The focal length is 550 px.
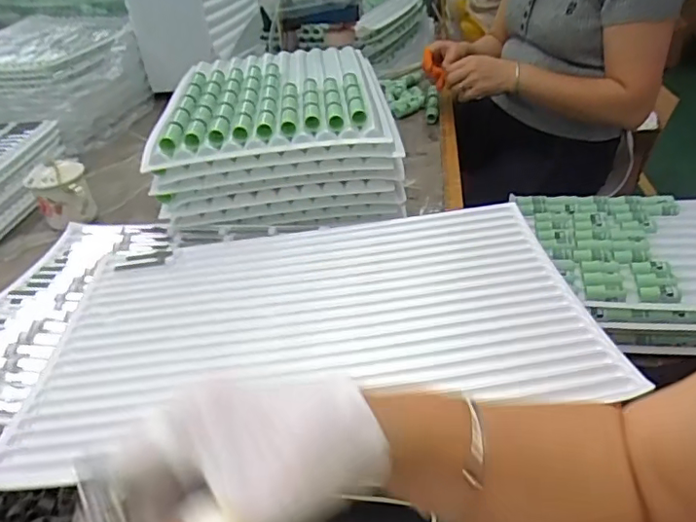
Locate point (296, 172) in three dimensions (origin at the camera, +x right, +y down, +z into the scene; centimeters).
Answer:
(-6.4, -11.0, 68.9)

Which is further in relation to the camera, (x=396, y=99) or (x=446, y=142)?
(x=396, y=99)

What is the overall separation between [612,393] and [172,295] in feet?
1.412

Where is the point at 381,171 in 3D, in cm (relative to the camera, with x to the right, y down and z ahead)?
(4.3, -11.3, 69.5)

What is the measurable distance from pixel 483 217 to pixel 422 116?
1.916 ft

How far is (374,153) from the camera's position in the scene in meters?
0.680

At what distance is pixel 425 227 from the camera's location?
0.646m

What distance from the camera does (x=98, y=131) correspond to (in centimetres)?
119.4

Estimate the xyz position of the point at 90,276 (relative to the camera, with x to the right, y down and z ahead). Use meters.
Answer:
(-0.295, 0.017, 0.646)

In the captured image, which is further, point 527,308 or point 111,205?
point 111,205

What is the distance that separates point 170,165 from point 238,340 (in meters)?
0.272

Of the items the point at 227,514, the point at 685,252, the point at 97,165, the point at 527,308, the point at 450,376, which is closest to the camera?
the point at 227,514

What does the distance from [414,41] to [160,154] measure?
1.127 m

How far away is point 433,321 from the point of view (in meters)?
0.513

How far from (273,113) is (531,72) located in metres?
0.556

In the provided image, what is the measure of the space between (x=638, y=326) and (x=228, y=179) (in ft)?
2.038

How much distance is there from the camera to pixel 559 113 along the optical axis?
105.3 centimetres

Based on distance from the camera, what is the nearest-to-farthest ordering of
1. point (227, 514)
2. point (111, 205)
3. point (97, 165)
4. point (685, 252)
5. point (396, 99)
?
point (227, 514) → point (685, 252) → point (111, 205) → point (97, 165) → point (396, 99)

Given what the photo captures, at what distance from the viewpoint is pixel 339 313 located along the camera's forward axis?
0.544 m

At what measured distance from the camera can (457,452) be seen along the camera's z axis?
0.260 m

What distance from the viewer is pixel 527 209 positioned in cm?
100.8

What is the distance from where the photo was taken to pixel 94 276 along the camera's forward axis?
2.077 feet

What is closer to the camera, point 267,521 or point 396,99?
point 267,521
